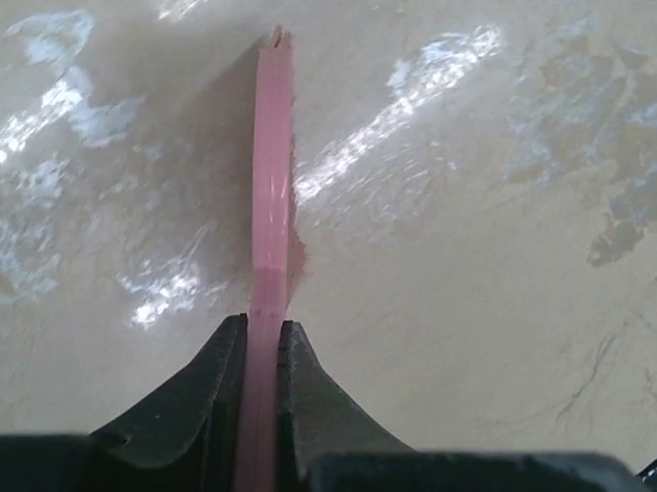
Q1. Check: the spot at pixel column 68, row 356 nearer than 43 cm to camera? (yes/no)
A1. Yes

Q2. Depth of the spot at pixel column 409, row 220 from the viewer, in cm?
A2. 29.3 cm

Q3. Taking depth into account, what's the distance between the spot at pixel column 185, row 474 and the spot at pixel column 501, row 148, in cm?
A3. 26.7 cm

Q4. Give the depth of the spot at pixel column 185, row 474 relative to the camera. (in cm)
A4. 6.3 cm

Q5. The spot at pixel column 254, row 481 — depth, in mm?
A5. 85 mm

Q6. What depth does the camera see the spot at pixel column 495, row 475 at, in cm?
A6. 3.4 cm

